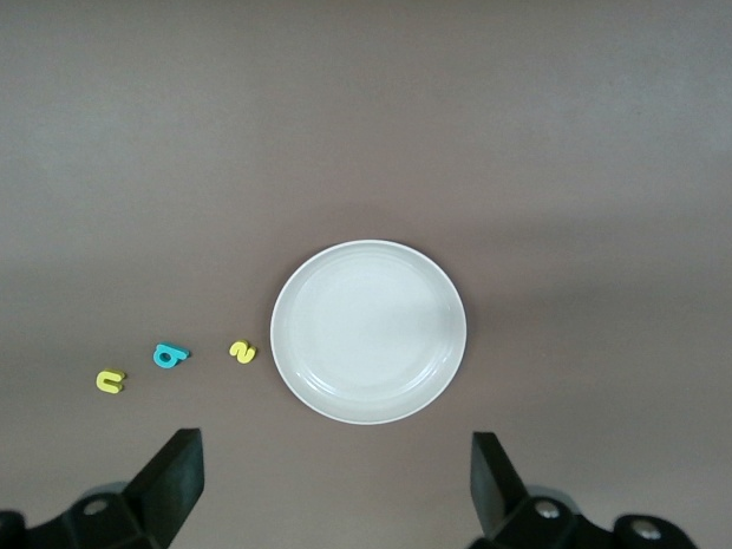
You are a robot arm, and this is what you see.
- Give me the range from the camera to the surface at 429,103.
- Looks like 43.7 cm.
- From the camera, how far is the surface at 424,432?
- It's 51.4 cm away.
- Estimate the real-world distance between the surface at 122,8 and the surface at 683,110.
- That's roughly 54.1 cm.
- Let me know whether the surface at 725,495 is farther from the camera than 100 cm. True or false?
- false
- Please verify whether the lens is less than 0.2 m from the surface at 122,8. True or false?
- false
